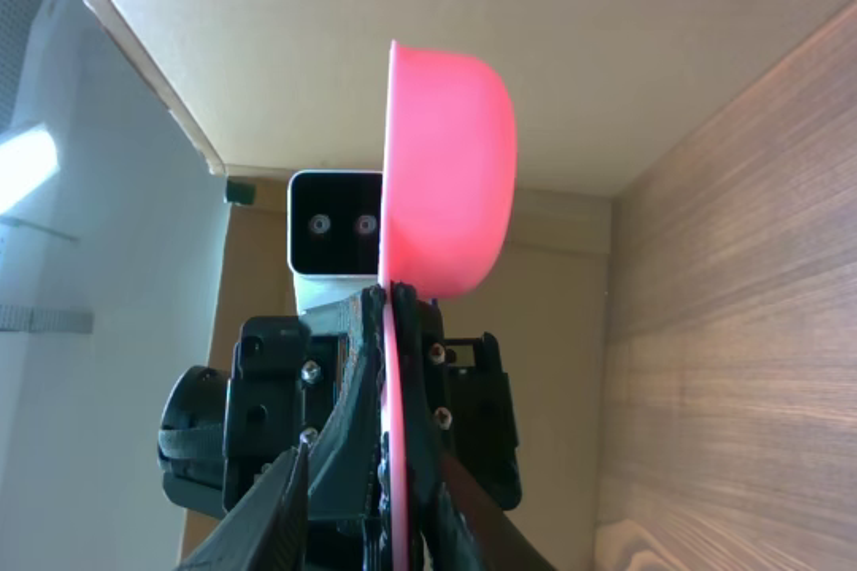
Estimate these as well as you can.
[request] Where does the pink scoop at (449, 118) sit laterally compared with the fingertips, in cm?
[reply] 1.9 cm right
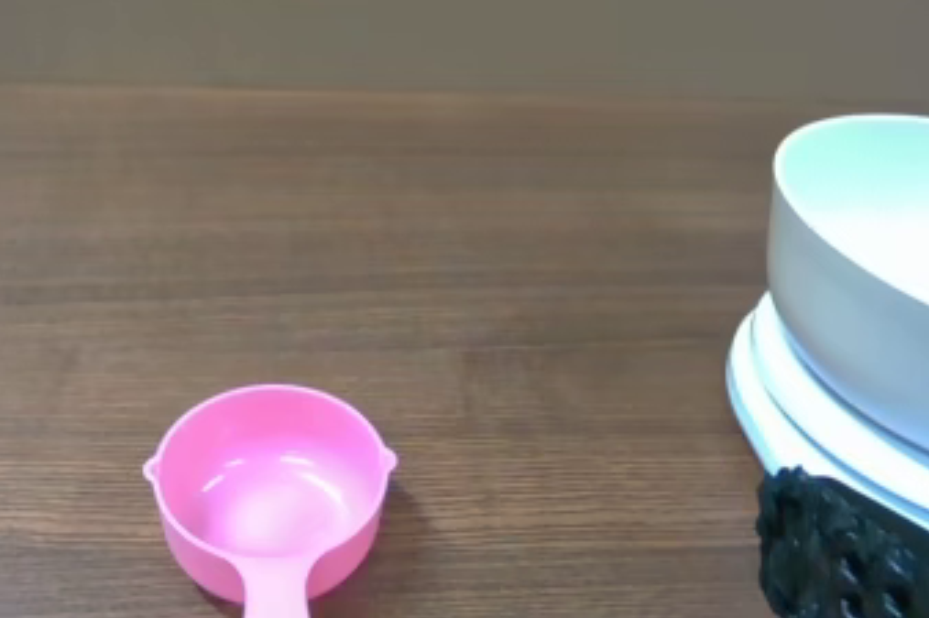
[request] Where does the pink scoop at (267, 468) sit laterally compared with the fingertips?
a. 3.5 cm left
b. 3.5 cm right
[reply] a
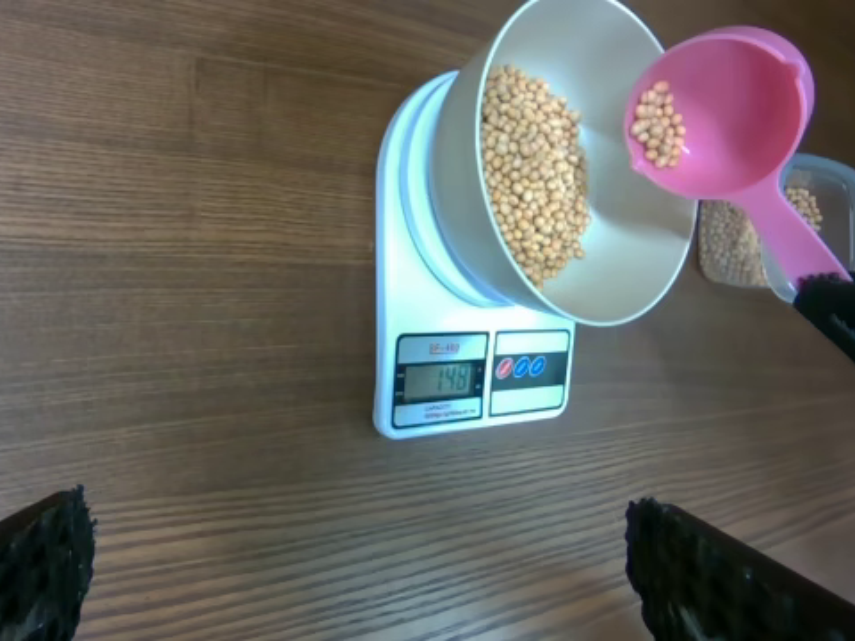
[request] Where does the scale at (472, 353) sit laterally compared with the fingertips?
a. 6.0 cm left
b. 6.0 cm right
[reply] b
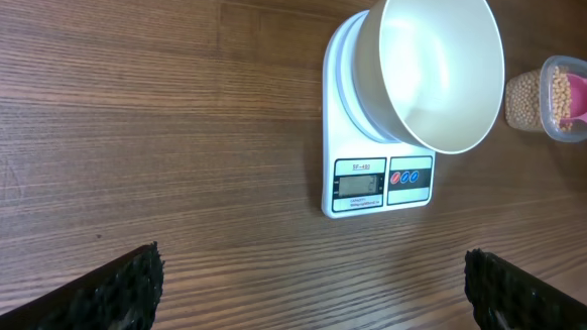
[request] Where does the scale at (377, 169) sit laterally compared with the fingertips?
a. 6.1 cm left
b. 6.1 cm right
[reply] b
